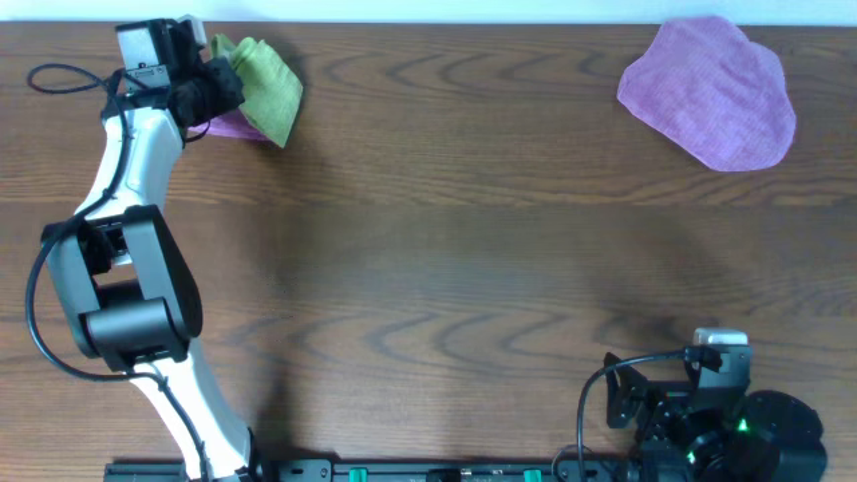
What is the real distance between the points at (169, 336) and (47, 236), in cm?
12.5
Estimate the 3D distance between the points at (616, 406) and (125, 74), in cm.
64.3
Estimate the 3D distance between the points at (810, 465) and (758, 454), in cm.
3.7
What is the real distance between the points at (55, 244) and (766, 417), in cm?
57.9
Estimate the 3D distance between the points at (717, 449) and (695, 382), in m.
0.139
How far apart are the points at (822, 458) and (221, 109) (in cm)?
76.1
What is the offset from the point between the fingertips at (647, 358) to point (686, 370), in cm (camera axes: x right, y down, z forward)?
4.6, 1.5, 0.6
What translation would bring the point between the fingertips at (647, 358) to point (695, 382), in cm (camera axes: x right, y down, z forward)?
5.0, 2.5, -0.9
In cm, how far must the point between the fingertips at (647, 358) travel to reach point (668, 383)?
9.0
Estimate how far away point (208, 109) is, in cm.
79.6
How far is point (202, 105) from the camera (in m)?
0.779
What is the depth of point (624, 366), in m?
0.625
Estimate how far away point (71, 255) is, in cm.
49.1
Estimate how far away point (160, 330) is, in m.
0.519
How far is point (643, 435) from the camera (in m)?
0.596
